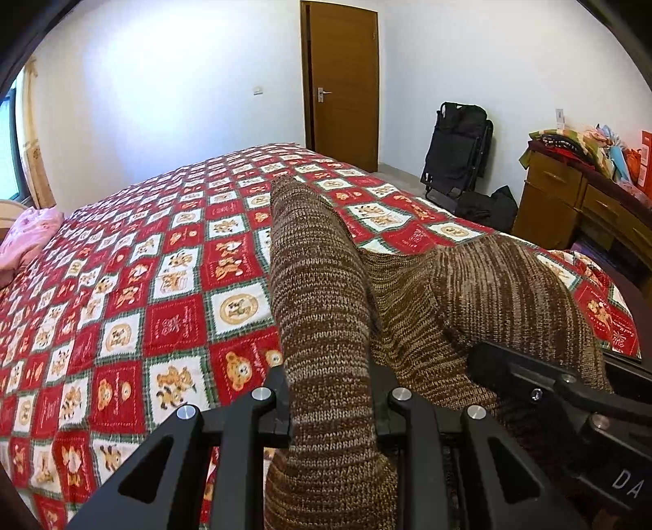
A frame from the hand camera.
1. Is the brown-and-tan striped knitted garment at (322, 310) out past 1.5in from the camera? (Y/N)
Y
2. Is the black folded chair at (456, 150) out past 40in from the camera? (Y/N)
Y
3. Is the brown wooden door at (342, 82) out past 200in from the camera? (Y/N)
N
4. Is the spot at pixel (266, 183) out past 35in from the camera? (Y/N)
N
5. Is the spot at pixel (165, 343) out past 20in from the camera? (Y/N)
N
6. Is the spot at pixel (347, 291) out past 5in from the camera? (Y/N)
N
